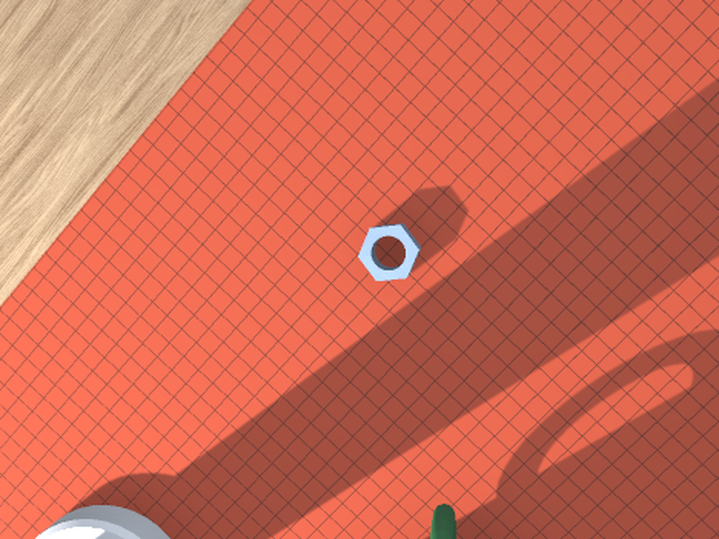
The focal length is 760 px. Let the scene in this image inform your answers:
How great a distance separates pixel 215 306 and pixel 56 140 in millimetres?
934

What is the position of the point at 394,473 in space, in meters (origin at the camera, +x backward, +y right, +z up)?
(-0.388, 0.018, -0.105)

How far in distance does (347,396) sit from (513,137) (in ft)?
0.503

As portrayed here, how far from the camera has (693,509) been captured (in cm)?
36.5

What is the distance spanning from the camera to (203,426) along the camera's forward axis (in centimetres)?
40.2

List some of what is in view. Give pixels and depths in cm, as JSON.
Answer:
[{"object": "nut", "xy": [372, 260], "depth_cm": 36.3}]

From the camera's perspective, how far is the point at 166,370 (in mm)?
402

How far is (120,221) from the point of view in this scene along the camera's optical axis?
1.299 ft

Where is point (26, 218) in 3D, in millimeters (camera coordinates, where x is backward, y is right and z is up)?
(-1234, -524, 80)

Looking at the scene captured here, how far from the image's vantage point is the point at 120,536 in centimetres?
39.6

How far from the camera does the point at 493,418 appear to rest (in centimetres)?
37.6

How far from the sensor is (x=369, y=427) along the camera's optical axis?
388mm

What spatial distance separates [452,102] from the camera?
361mm

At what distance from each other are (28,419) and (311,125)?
22.1 centimetres
